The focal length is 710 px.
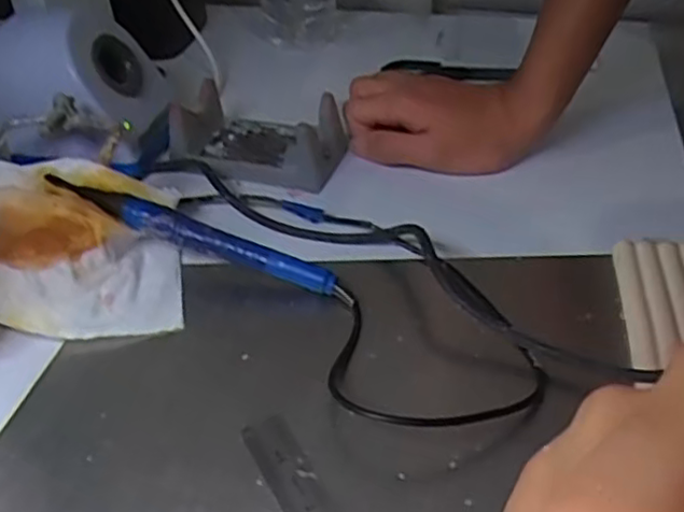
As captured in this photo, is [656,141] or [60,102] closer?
[60,102]

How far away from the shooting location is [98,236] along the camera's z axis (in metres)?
0.388

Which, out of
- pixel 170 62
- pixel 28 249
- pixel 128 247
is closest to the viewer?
pixel 28 249

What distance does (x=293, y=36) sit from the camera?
691 millimetres

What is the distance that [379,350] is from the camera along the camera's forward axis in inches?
13.72

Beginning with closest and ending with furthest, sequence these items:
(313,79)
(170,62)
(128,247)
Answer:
(128,247), (170,62), (313,79)

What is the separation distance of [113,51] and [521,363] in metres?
0.342

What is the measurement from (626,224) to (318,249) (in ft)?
0.686

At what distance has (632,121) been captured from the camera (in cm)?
51.7

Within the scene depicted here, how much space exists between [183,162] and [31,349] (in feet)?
0.588

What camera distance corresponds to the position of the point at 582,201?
0.468 meters

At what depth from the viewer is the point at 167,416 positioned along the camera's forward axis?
32.2 centimetres

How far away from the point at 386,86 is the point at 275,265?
18.4 cm

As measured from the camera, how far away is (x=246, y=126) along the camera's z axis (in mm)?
516

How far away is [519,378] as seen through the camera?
0.338 meters

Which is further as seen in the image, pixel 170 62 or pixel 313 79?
pixel 313 79

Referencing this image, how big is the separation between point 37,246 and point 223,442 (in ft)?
0.489

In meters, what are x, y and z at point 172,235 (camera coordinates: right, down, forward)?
(-0.092, -0.011, 0.388)

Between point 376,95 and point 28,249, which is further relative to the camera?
point 376,95

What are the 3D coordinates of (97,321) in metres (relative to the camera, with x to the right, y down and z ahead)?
(-0.126, 0.034, 0.367)

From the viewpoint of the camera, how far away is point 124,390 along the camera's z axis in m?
0.336

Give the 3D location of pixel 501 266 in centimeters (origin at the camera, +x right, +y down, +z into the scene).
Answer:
(9.1, 0.6, 40.3)

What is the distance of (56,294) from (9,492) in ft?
0.351
